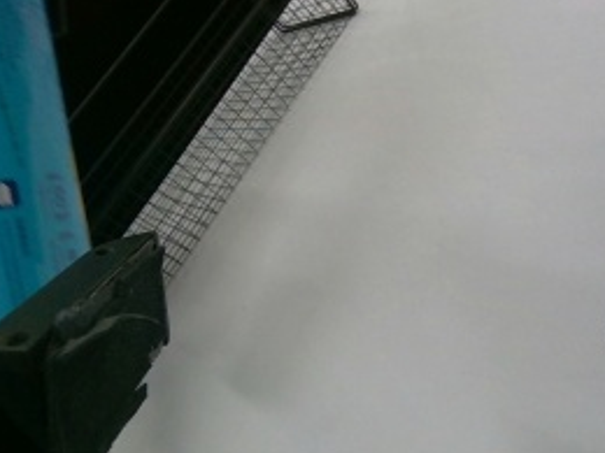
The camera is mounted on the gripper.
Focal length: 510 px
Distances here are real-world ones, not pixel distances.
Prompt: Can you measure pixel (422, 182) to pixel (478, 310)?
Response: 3.7 inches

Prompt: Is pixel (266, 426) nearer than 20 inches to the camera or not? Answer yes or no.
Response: Yes

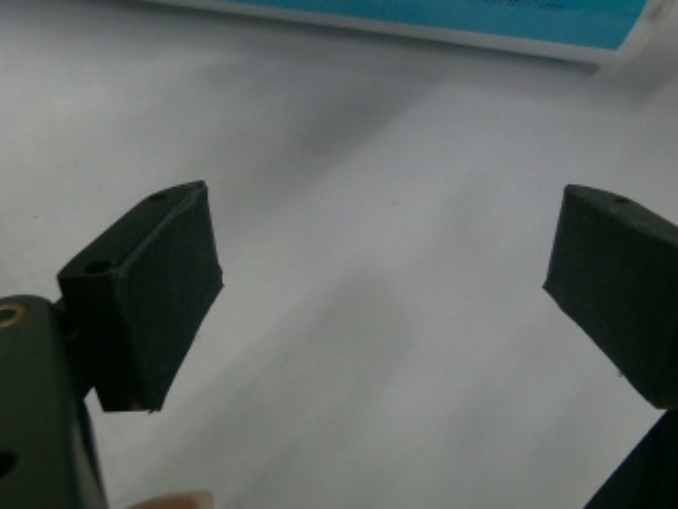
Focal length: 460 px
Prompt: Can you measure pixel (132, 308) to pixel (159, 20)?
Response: 6.2 inches

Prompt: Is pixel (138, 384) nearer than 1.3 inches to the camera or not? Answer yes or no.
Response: No

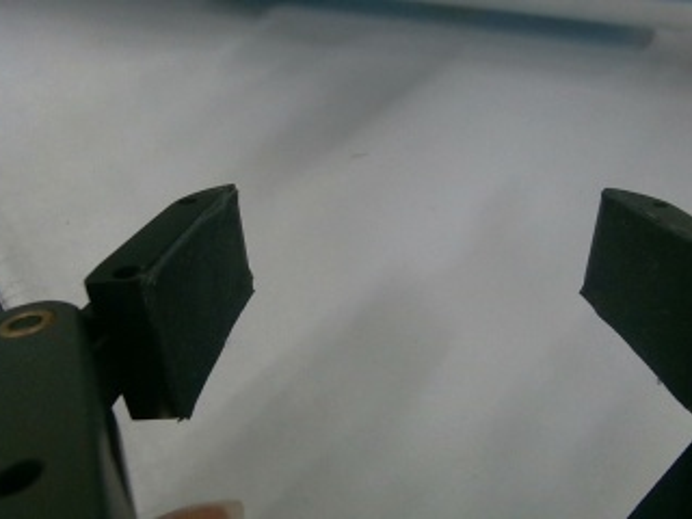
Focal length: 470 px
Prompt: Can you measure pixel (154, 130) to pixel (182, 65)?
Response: 1.2 inches

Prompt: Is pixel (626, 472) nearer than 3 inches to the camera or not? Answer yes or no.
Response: No

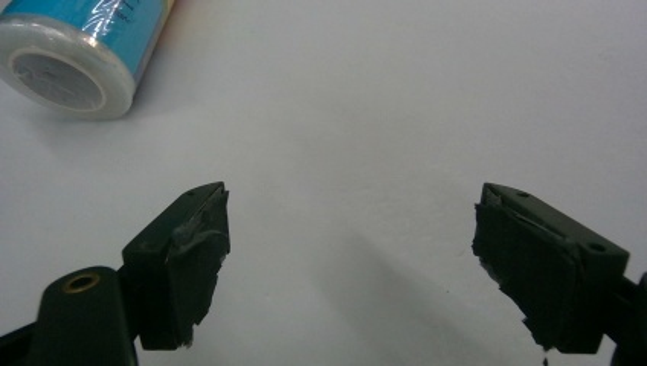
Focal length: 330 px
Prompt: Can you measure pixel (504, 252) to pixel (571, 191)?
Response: 4.2 inches

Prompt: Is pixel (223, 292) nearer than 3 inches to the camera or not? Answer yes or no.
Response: No

